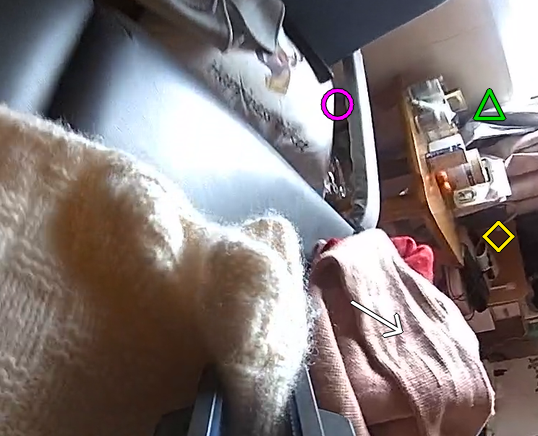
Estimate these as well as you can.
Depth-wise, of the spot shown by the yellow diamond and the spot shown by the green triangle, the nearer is the spot shown by the green triangle.
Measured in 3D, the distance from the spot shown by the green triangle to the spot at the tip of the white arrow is 135.4 centimetres.
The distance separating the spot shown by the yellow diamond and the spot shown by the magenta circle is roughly 153.0 centimetres.
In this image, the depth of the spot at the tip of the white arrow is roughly 47.9 centimetres.
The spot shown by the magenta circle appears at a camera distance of 99.0 centimetres.
